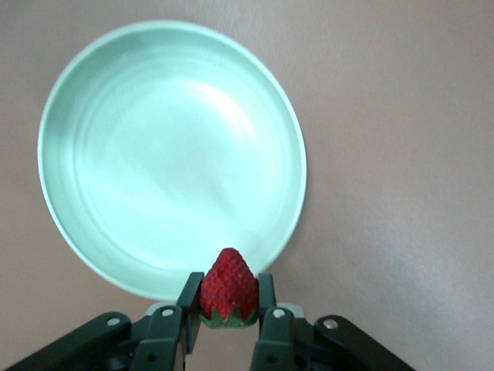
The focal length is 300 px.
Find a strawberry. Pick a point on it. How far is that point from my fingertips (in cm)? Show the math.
Where the fingertips would meet: pixel (230, 302), depth ≈ 16.4 cm
Strawberry: pixel (228, 289), depth ≈ 13.2 cm
Forward = object depth − fingertip depth = 13.2 − 16.4 = -3.2 cm
Right of the fingertips ≈ 0.1 cm
Down from the fingertips ≈ -1.8 cm
Total distance = √(forward² + right² + down²) = √((-3.2)² + 0.1² + (-1.8)²) = 3.7 cm
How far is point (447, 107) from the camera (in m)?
0.209
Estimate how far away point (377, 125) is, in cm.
21.7
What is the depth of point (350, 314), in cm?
24.5
